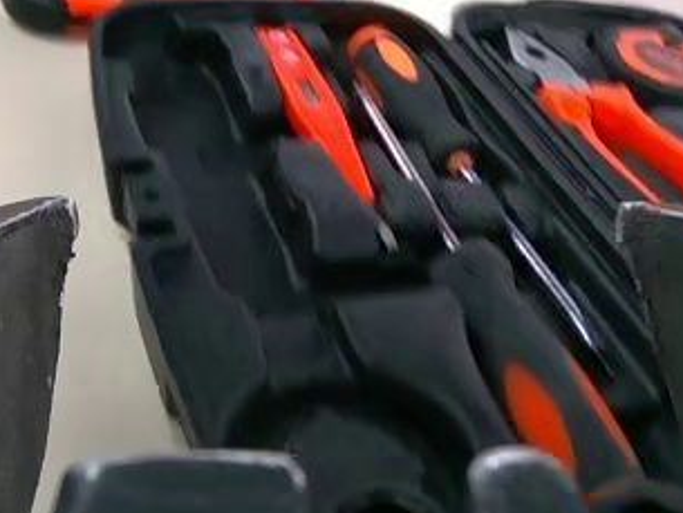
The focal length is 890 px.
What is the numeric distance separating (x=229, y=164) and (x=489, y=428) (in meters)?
0.13

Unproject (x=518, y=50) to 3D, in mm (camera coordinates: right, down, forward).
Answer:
(74, -87, 369)

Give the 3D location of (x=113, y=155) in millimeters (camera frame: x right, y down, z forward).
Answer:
(-65, -29, 247)

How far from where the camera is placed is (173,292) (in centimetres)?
21.7

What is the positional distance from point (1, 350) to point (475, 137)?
25.0cm

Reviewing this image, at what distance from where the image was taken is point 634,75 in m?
0.36

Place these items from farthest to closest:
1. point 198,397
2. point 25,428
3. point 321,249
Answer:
point 321,249 → point 198,397 → point 25,428

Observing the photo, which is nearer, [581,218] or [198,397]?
[198,397]

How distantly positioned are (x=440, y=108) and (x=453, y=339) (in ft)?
0.37

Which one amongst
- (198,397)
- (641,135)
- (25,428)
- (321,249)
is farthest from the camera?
(641,135)

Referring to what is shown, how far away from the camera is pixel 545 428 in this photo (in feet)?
0.71

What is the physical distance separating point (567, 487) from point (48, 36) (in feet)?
1.10

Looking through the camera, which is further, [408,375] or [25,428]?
[408,375]

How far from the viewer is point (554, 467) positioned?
5.4cm

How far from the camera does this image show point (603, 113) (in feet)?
1.09

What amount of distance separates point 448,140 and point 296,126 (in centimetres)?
5.2

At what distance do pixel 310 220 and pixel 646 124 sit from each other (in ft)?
0.46

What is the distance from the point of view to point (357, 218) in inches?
10.38

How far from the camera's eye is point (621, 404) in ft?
0.78

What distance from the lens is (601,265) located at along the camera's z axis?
10.45 inches

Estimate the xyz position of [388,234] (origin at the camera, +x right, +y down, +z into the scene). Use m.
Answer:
(0.014, -0.007, 0.264)

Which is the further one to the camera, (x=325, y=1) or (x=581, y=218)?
(x=325, y=1)

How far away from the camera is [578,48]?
38.5 centimetres
